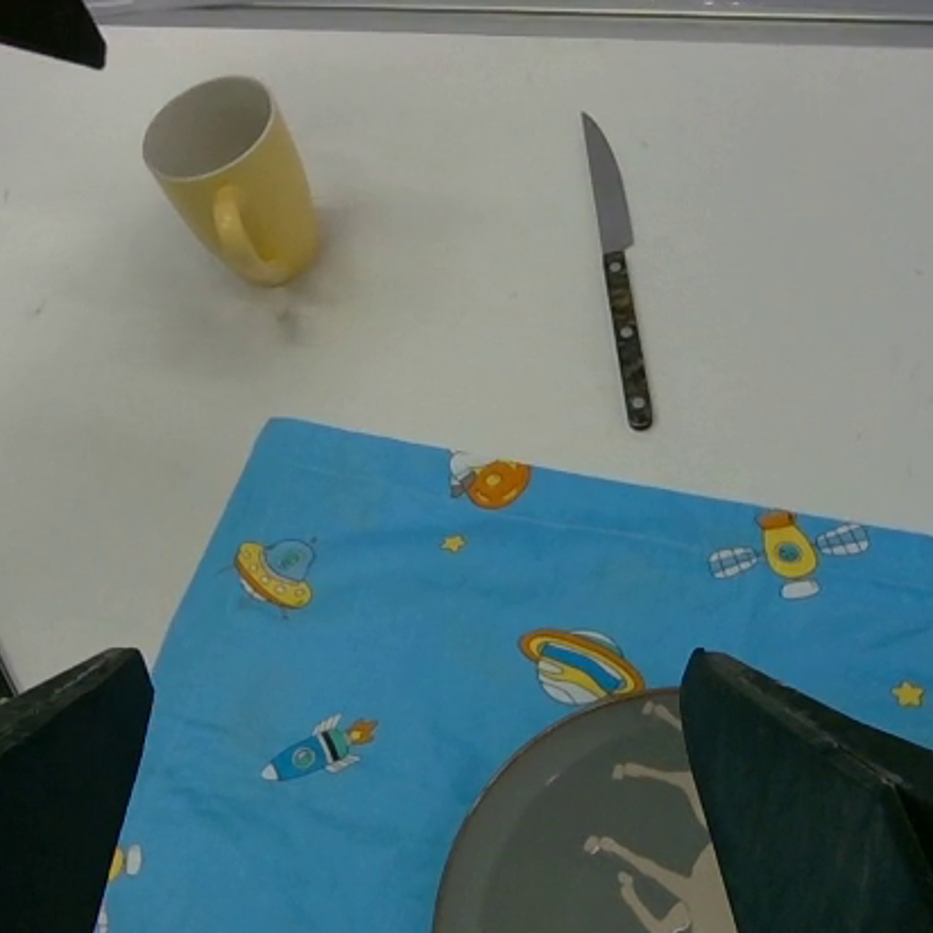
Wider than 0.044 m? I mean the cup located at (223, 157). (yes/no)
yes
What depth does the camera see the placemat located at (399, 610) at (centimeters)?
44.5
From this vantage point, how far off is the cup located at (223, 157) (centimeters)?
51.4
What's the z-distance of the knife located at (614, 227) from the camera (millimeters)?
513
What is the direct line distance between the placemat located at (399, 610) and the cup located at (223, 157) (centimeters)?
28.5
